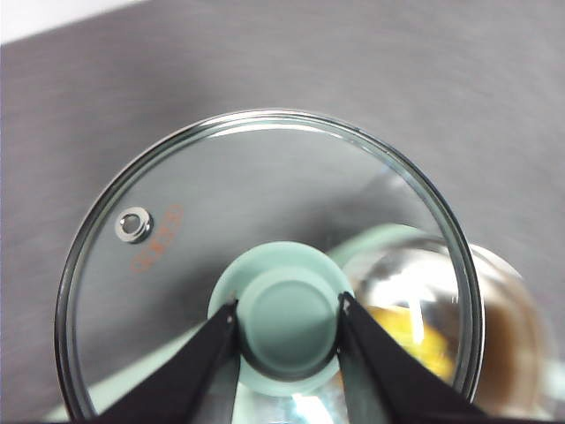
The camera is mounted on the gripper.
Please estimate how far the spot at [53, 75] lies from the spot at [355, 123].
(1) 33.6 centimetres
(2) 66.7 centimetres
1
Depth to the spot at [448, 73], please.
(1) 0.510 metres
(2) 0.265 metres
1
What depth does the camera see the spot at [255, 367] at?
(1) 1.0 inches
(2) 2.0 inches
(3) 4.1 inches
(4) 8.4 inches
3
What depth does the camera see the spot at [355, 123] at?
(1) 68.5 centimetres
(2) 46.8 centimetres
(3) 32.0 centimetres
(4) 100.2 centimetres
2
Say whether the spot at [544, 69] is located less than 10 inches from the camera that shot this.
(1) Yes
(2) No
2
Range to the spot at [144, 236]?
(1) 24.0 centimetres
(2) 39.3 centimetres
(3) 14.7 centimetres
3
